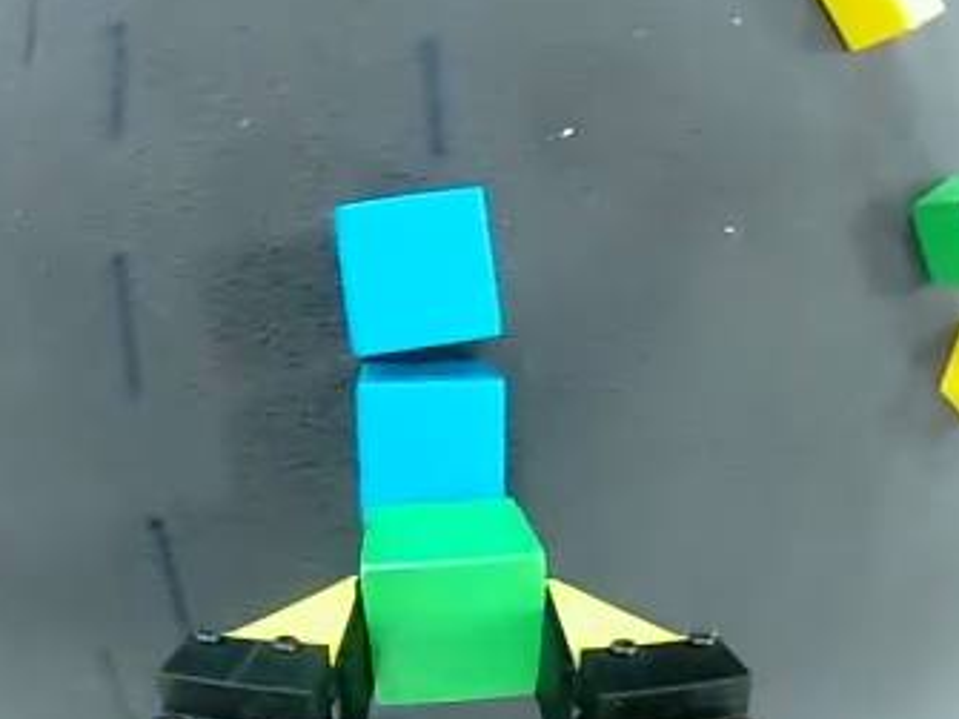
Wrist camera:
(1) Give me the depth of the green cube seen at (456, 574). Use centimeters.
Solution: 9.1
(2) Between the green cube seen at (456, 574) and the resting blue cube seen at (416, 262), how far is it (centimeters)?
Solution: 5.8
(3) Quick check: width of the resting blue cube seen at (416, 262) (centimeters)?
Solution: 3.0
